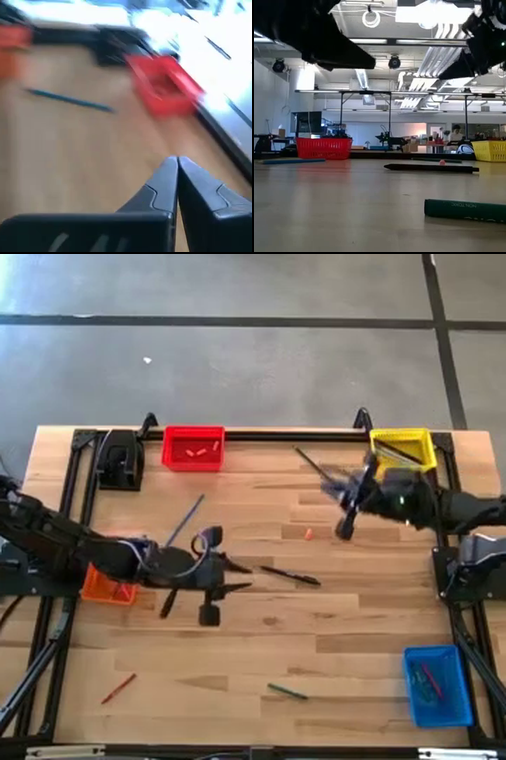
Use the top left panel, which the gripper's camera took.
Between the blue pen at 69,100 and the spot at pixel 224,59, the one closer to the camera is the blue pen at 69,100.
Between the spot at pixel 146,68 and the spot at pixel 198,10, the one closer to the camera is the spot at pixel 146,68.
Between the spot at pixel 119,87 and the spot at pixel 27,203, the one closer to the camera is the spot at pixel 27,203.
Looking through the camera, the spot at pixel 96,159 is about 0.347 metres away.
